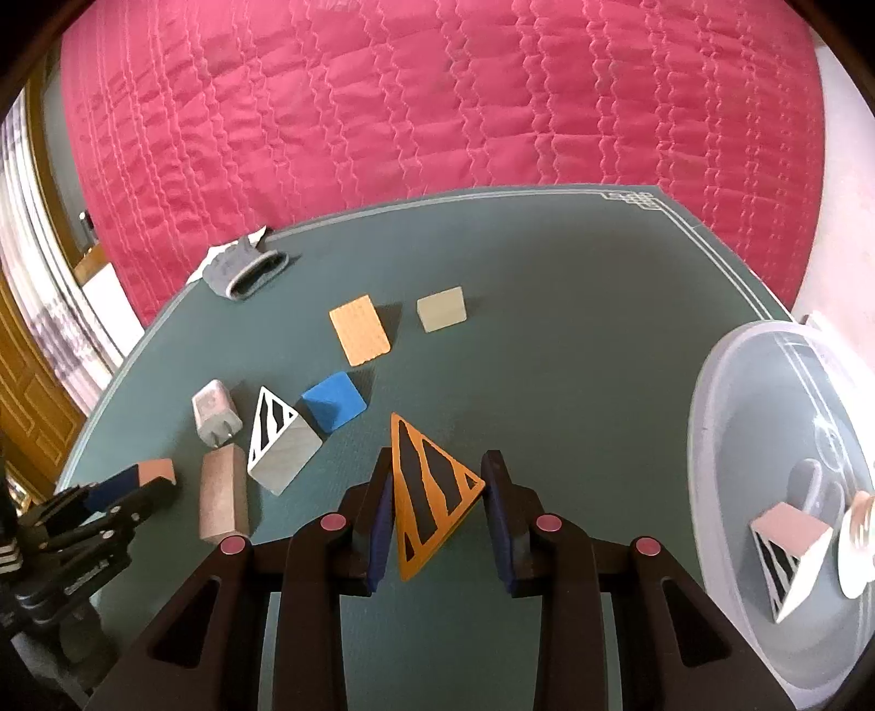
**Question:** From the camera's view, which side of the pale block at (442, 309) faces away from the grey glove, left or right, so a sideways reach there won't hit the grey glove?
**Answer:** right

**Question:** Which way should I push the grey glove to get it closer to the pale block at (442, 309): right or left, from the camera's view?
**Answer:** right

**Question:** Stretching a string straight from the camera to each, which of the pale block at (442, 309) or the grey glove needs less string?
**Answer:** the pale block

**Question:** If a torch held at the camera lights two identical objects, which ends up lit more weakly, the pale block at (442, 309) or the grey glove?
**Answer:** the grey glove

